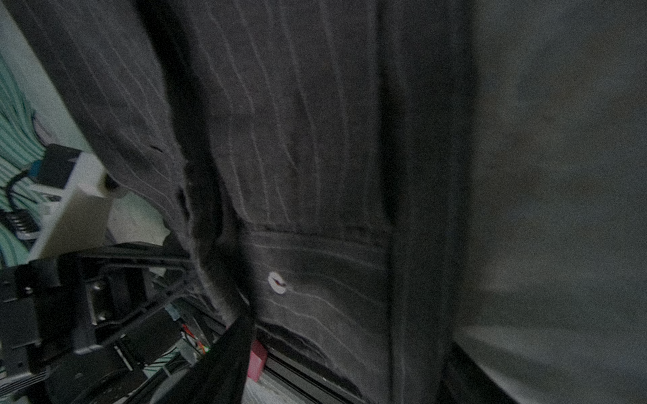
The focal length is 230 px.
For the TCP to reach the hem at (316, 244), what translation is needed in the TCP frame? Left by 0.4 cm, up by 3.2 cm and forward by 1.1 cm.
